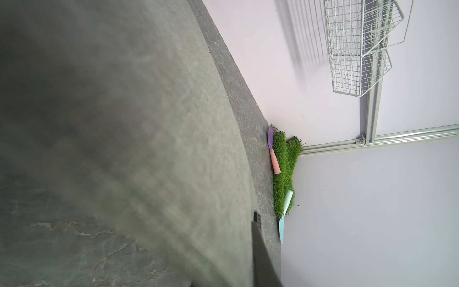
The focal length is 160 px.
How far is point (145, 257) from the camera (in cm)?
20.7
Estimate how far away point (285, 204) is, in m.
0.660
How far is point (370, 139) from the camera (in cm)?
70.6
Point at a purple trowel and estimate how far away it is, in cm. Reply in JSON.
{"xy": [276, 168], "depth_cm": 66.6}
